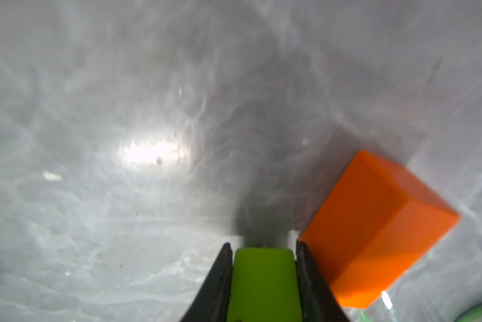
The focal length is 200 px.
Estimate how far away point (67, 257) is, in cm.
10.1
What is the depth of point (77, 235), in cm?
9.5
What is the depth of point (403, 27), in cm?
6.8
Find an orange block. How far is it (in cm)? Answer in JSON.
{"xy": [381, 220], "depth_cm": 6.7}
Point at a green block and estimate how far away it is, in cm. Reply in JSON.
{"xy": [264, 288], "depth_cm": 7.3}
